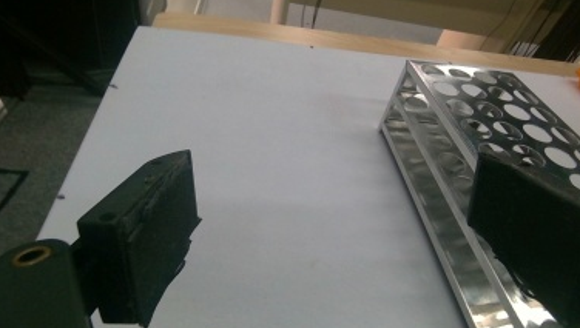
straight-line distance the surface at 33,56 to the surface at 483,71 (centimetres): 151.5
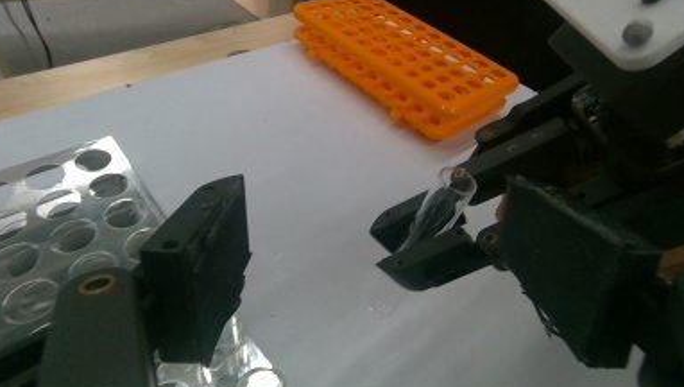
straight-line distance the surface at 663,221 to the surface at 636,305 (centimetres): 6.9
